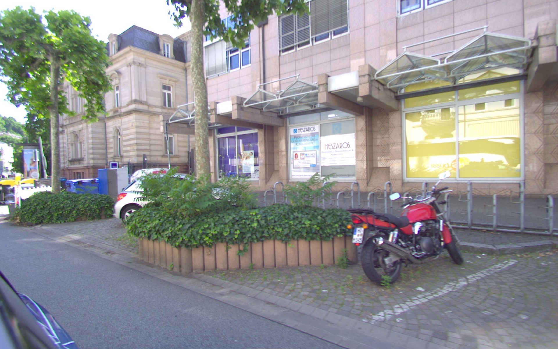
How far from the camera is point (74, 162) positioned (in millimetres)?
30993

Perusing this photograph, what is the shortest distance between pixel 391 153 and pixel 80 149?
101 feet

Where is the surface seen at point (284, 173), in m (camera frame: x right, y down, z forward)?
(0.48, 0.00, 14.40)

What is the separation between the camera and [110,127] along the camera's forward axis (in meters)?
28.7

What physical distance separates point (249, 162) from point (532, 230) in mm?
12577

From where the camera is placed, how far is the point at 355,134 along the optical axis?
40.3 ft

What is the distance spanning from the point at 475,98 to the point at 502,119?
3.93ft

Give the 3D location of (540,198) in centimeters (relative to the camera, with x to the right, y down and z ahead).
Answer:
(774, 71, 842)

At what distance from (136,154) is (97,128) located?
679 centimetres

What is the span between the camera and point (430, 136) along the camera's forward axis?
11.1 metres

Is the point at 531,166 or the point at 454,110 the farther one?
the point at 454,110

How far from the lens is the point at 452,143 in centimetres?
1068

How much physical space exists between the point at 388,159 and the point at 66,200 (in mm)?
12096

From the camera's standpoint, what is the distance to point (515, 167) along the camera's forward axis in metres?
9.64

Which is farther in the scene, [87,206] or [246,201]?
[87,206]

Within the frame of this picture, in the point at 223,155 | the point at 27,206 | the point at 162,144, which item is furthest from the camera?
the point at 162,144

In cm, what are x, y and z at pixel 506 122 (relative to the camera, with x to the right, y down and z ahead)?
(779, -167, 975)

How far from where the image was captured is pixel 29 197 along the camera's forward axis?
10786 mm

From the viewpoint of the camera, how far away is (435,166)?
11052 millimetres

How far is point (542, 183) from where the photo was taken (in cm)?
866

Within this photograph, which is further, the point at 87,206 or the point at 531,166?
the point at 87,206

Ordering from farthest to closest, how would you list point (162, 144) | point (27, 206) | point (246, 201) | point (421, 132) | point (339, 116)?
point (162, 144), point (339, 116), point (421, 132), point (27, 206), point (246, 201)

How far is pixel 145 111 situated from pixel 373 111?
21.4m
